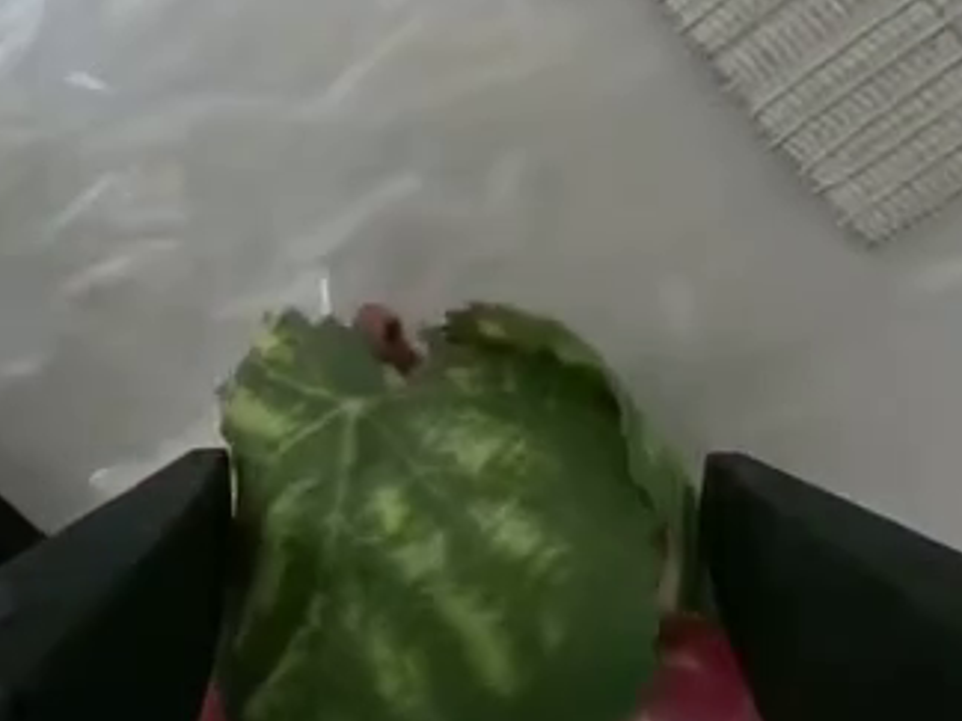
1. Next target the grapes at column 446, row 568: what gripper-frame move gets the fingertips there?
left: 0.4 centimetres, down: 0.0 centimetres, back: 1.5 centimetres
